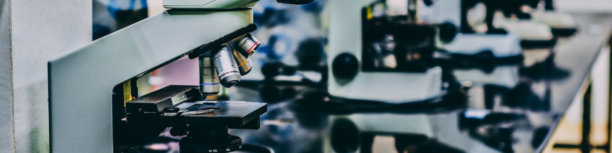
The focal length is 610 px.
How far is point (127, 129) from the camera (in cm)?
59.3
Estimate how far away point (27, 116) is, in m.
0.674
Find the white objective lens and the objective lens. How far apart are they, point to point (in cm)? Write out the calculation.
White objective lens: at (208, 77), depth ≈ 57.2 cm
Objective lens: at (226, 66), depth ≈ 54.5 cm
Difference across the image ≈ 2.2 cm
Depth difference = 57.2 − 54.5 = 2.7 cm
Straight-line distance = √(difference across the image² + depth difference²) = √(2.2² + 2.7²) = 3.5 cm
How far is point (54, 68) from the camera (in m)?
0.558
